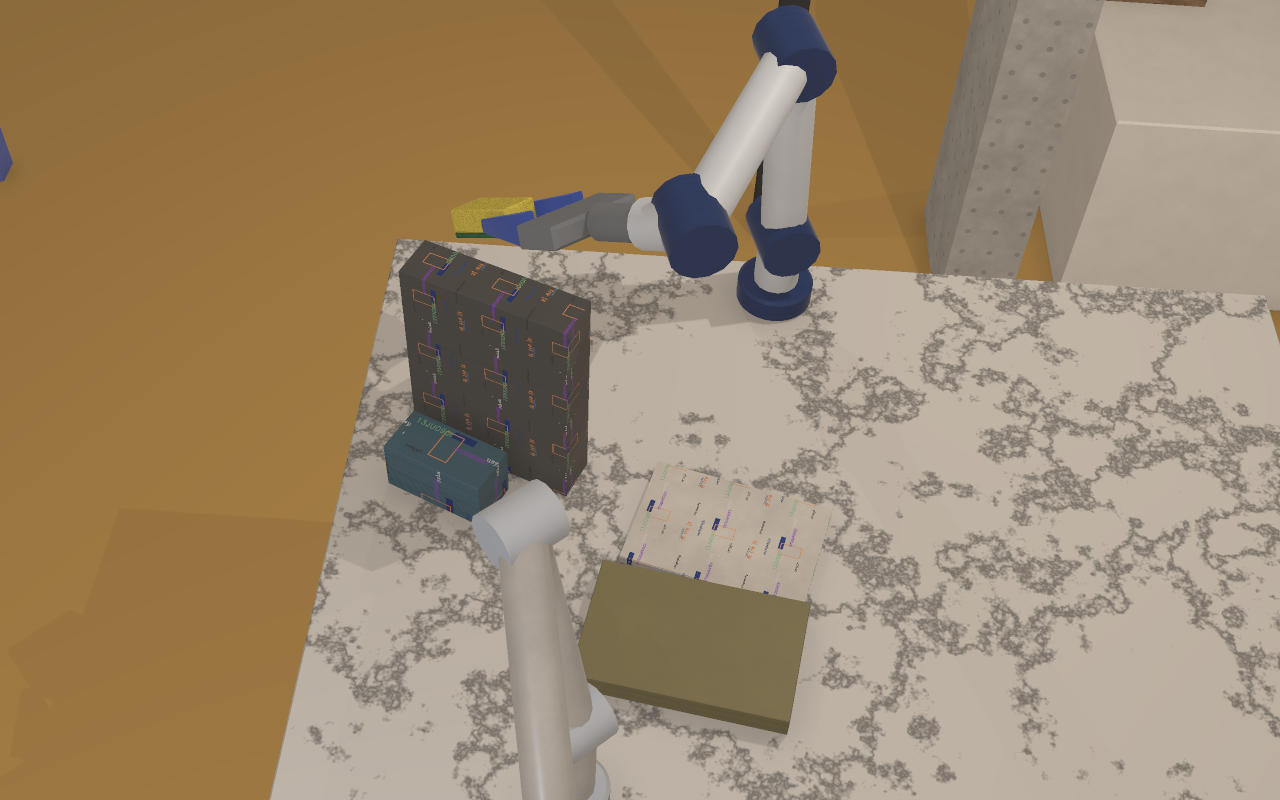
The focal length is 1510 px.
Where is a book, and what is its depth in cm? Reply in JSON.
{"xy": [726, 533], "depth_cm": 175.6}
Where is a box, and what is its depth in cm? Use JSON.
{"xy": [446, 466], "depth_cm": 172.7}
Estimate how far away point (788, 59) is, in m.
1.68
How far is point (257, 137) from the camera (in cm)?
321.0
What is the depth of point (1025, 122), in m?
2.59
